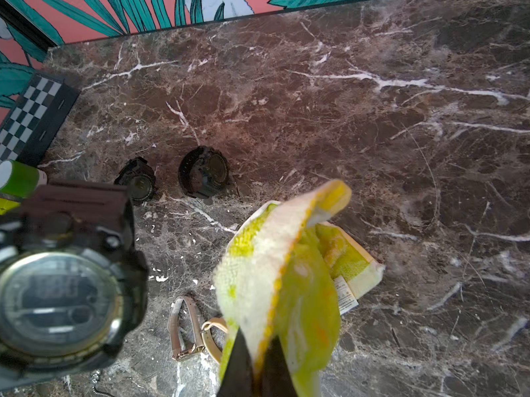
How much jaw opening does the larger spare watch near (204,172) require?
A. 79 mm
B. 39 mm
A
What's the 3D distance the larger spare watch near (204,172) to the smaller spare watch near (135,180)?
A. 85 mm
B. 124 mm
B
Checking: how far is the tan leather strap from my camera right now?
A. 167 mm
B. 554 mm
C. 304 mm
C
